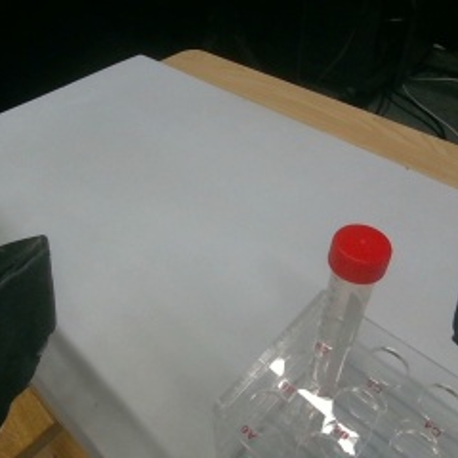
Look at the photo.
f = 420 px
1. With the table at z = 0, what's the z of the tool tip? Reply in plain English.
The tool tip's height over the table is 6.0 inches.
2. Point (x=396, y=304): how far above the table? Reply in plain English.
Relative to the table, the height of point (x=396, y=304) is 0.0 inches.
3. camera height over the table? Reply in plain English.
The lens's height over the table is 9.3 inches.
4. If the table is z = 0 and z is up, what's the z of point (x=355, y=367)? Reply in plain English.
Point (x=355, y=367) is 2.8 inches above the table.
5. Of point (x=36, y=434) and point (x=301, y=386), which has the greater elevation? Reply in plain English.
Of point (x=36, y=434) and point (x=301, y=386), point (x=301, y=386) is higher.
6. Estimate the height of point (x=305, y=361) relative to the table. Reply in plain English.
Relative to the table, the height of point (x=305, y=361) is 2.8 inches.
